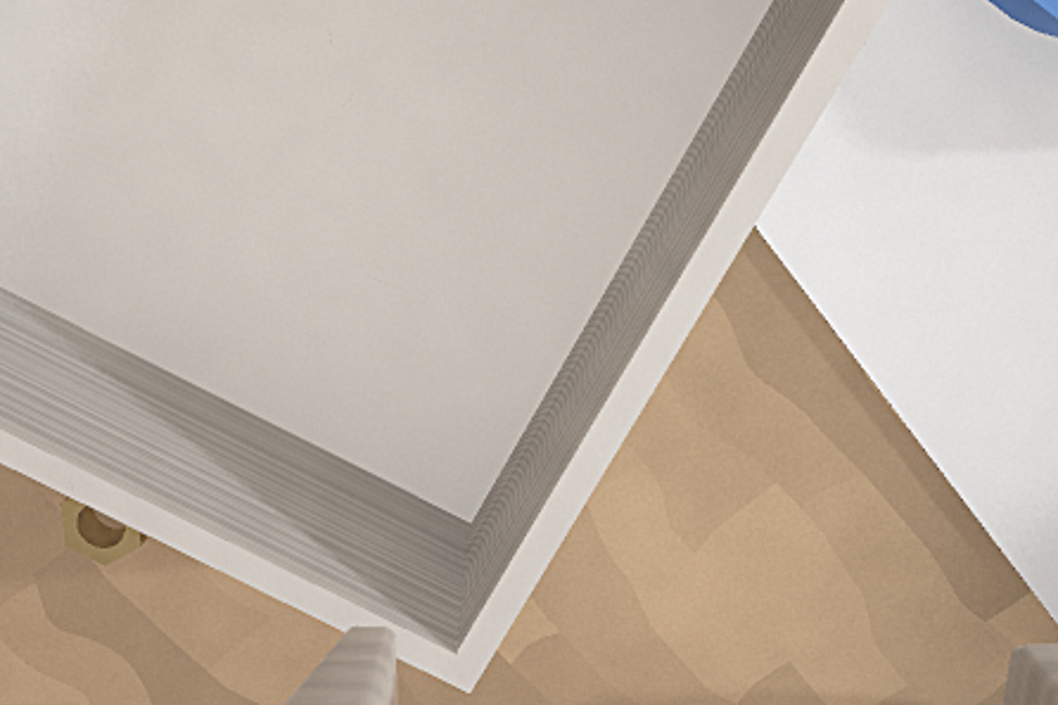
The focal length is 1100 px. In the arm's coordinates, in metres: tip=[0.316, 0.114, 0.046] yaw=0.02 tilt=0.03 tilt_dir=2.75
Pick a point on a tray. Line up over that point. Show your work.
Tray: at (273, 172)
Spot straight below the gripper: (633, 410)
Gap right in the image ≈ -0.065 m
Gap up in the image ≈ 0.028 m
Image right, in the arm's axes = (cos(yaw), sin(yaw)) = (cos(0.02), sin(0.02)) = (1.000, 0.020)
Image up, in the arm's axes = (-sin(yaw), cos(yaw)) = (-0.020, 1.000)
Move = gap right × image right + gap up × image up = -0.065 × (1.000, 0.020) + 0.028 × (-0.020, 1.000) = (-0.066, 0.027) m
New position = tip + move = (0.316, 0.114) + (-0.066, 0.027) = (0.250, 0.141) m
Distance to move = √((-0.066)² + 0.027²) = 0.071 m
Lined up already (within 0.02 m)? 0.071 ≥ 0.02, so no
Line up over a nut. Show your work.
Nut: at (96, 535)
Spot straight below the gripper: (633, 410)
Gap right in the image ≈ -0.106 m
Gap up in the image ≈ -0.050 m
Image right, in the arm's axes = (cos(yaw), sin(yaw)) = (cos(0.02), sin(0.02)) = (1.000, 0.020)
Image up, in the arm's axes = (-sin(yaw), cos(yaw)) = (-0.020, 1.000)
Move = gap right × image right + gap up × image up = -0.106 × (1.000, 0.020) + (-0.050) × (-0.020, 1.000) = (-0.105, -0.052) m
New position = tip + move = (0.316, 0.114) + (-0.105, -0.052) = (0.211, 0.062) m
Distance to move = √((-0.105)² + (-0.052)²) = 0.117 m
Lined up already (within 0.02 m)? 0.117 ≥ 0.02, so no
